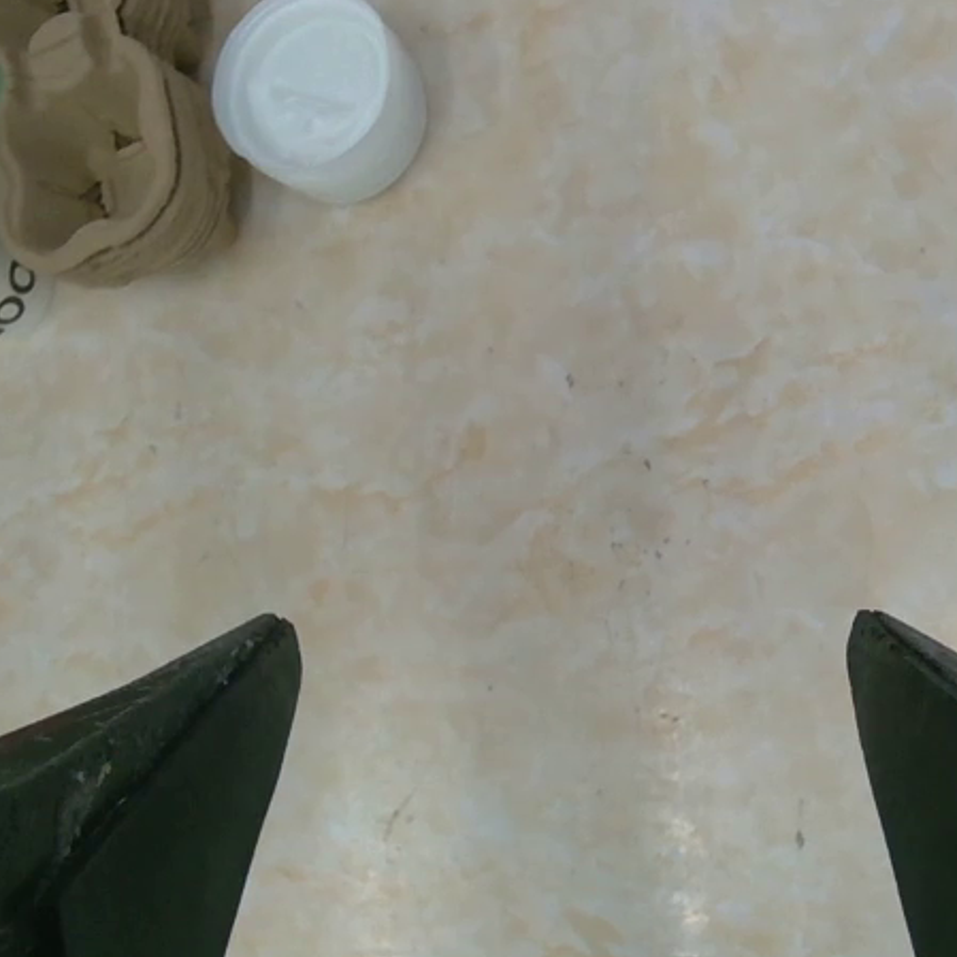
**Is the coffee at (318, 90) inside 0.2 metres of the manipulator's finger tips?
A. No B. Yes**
A.

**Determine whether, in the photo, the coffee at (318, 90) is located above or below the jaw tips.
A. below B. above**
B.

